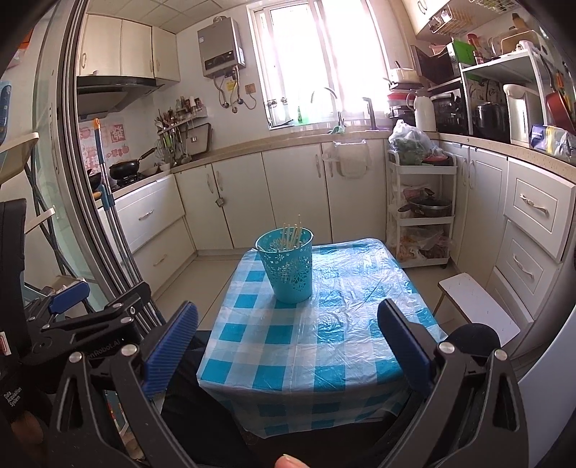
1. Quick one: depth of the spot at 289,390?
roughly 32.4 cm
2. How far do you reckon the spot at 461,192 is from the spot at 282,148?
roughly 105.7 cm
3. Camera distance of the spot at 282,148?
roughly 125.5 cm
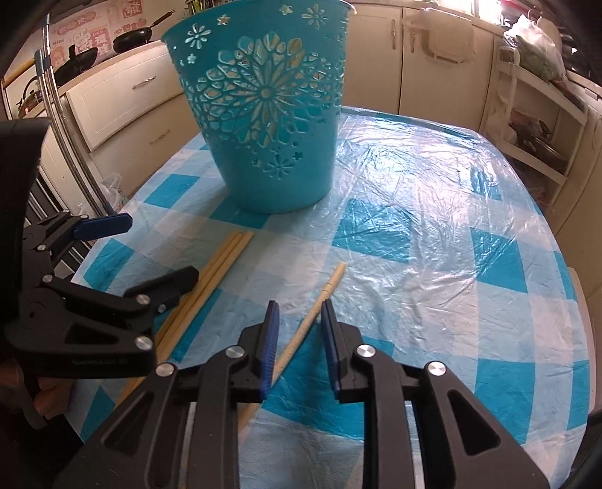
4. Quick one: depth of the spot at 231,389?
roughly 6.2 cm
5. How far do you reckon the spot at 231,389 is from the spot at 432,184?
roughly 23.1 cm
6. Camera distance of the spot at 334,299?
roughly 13.6 cm
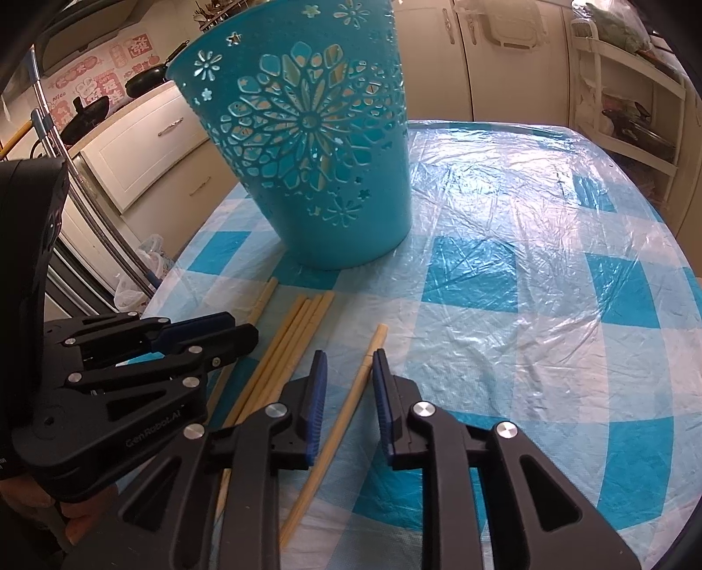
7. Quick one: depth of the spot at 487,269?
roughly 14.7 cm
8. How far do you reckon the spot at 258,354 is from the spot at 308,400?
roughly 7.9 cm
9. Camera distance of the spot at 501,152?
roughly 22.1 cm
